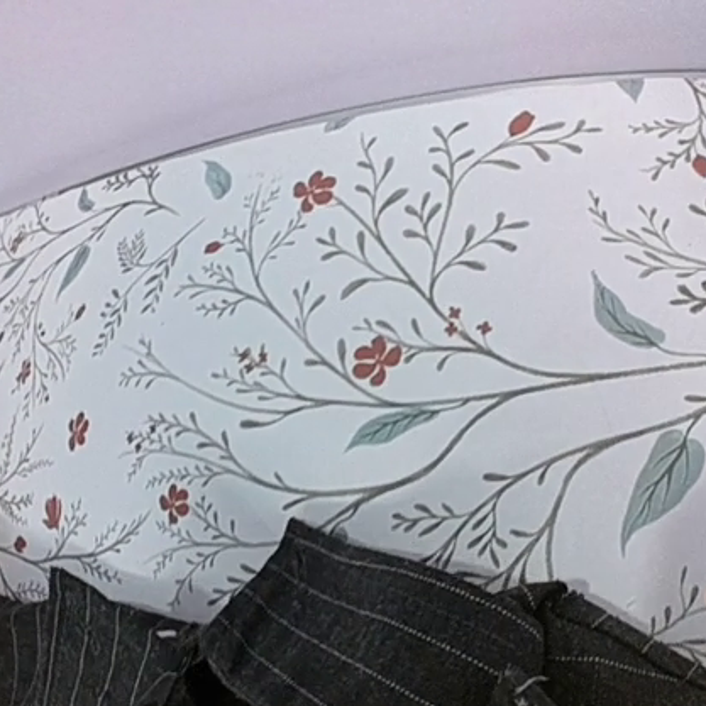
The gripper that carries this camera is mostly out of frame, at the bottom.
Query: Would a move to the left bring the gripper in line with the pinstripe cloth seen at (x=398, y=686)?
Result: No.
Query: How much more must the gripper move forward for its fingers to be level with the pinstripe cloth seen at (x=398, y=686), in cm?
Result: Approximately 2.1 centimeters.
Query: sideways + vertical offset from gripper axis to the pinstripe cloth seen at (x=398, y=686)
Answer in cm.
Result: Right: 1.4 centimeters, down: 2.5 centimeters.
